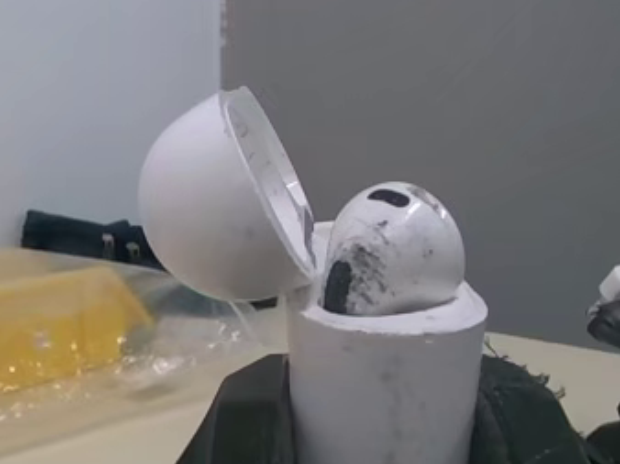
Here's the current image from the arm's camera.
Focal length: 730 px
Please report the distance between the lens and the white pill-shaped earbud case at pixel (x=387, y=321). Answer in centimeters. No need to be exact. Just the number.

7

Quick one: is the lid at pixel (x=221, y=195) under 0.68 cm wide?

nope

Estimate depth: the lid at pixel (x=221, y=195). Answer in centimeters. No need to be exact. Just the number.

7

